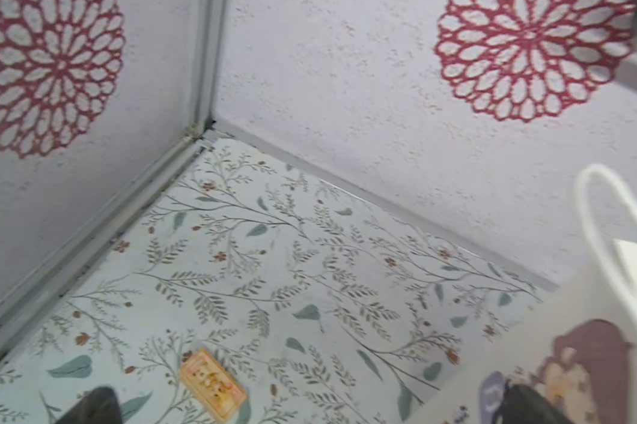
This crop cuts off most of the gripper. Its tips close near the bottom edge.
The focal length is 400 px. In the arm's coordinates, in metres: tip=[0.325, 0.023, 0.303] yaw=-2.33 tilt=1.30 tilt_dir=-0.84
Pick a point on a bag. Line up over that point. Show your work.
Bag: at (581, 349)
Going straight down, the gripper lands: below the image
Error right in the image: about 0.169 m
Error up in the image: about 0.066 m
Image right, in the arm's axes = (cos(yaw), sin(yaw)) = (cos(-2.33), sin(-2.33)) = (-0.688, -0.725)
Image up, in the arm's axes = (-sin(yaw), cos(yaw)) = (0.725, -0.688)
Move = error right * image right + error up * image up = 0.169 * (-0.688, -0.725) + 0.066 * (0.725, -0.688) = (-0.068, -0.168) m
New position = tip + move = (0.325, 0.023) + (-0.068, -0.168) = (0.257, -0.145) m
Length of the move = sqrt((-0.068)^2 + (-0.168)^2) = 0.181 m
Already lined up (within 0.02 m)? 0.181 >= 0.02, so no
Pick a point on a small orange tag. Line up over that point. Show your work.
Small orange tag: at (204, 376)
Going straight down, the gripper lands: below the image
Error right in the image: about -0.020 m
Error up in the image: about 0.120 m
Image right, in the arm's axes = (cos(yaw), sin(yaw)) = (cos(-2.33), sin(-2.33)) = (-0.688, -0.725)
Image up, in the arm's axes = (-sin(yaw), cos(yaw)) = (0.725, -0.688)
Move = error right * image right + error up * image up = -0.020 * (-0.688, -0.725) + 0.120 * (0.725, -0.688) = (0.101, -0.068) m
New position = tip + move = (0.325, 0.023) + (0.101, -0.068) = (0.426, -0.045) m
Length of the move = sqrt(0.101^2 + (-0.068)^2) = 0.122 m
Already lined up (within 0.02 m)? 0.122 >= 0.02, so no
